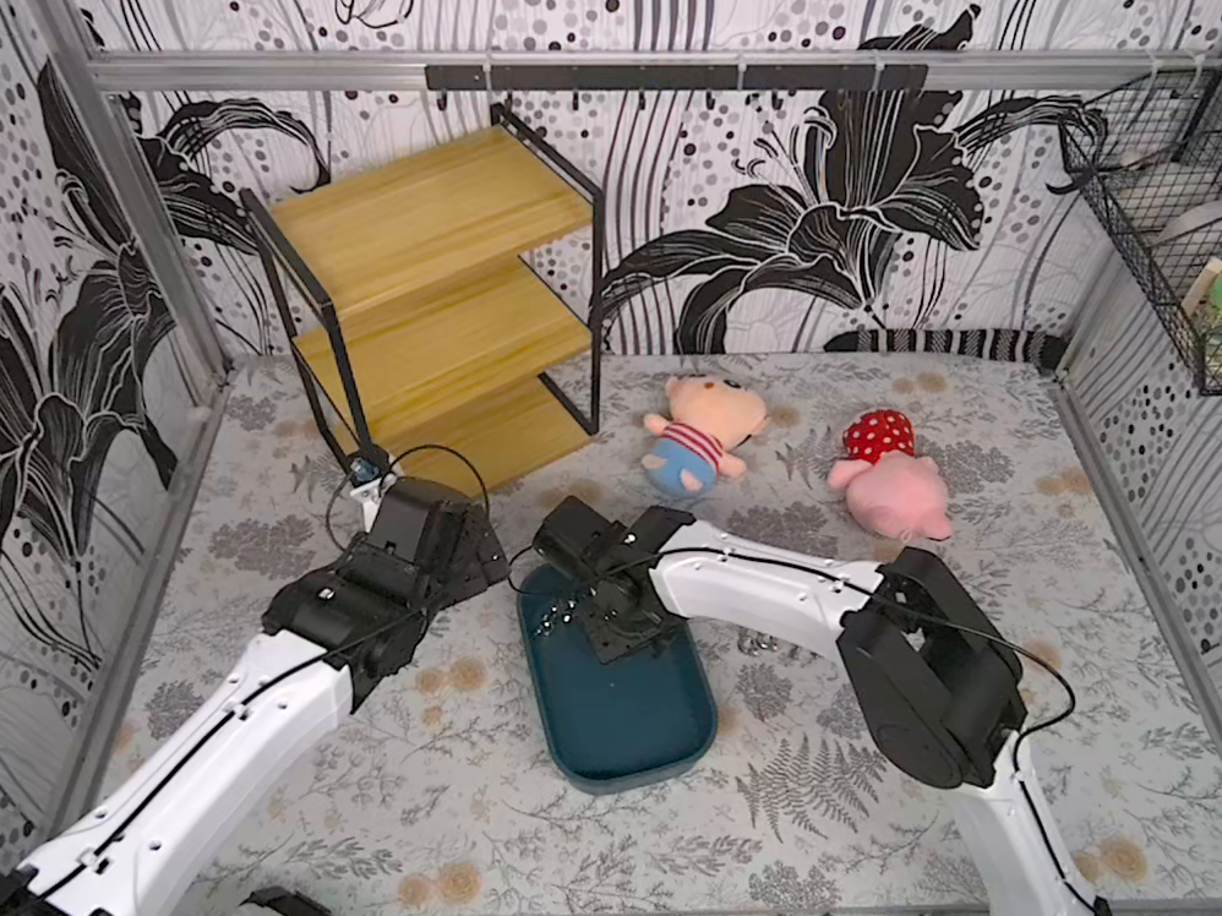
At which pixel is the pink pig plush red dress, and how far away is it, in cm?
(904, 494), 100.2 cm
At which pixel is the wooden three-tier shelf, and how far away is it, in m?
(443, 301), 1.065 m
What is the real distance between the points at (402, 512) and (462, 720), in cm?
38.8
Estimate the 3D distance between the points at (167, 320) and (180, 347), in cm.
4.2
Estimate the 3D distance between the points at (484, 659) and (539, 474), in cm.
25.7
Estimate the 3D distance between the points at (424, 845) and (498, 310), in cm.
58.1
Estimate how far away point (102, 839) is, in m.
0.434
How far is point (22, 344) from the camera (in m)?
0.856
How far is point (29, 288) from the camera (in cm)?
87.0
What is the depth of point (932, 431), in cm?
115.2
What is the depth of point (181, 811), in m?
0.451
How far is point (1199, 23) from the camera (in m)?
0.924
